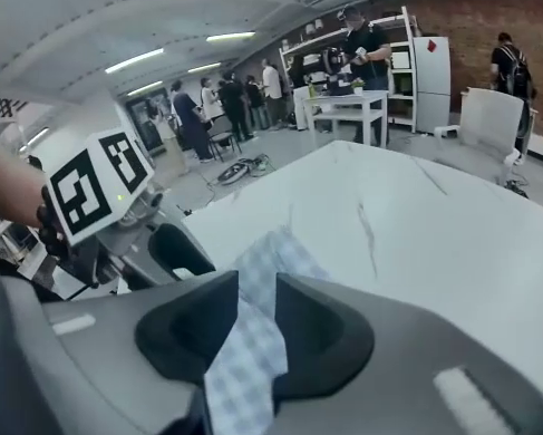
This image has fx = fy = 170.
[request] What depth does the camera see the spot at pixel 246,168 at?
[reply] 218.5cm
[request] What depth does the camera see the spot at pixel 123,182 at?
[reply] 10.2cm
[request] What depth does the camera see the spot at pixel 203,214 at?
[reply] 36.4cm
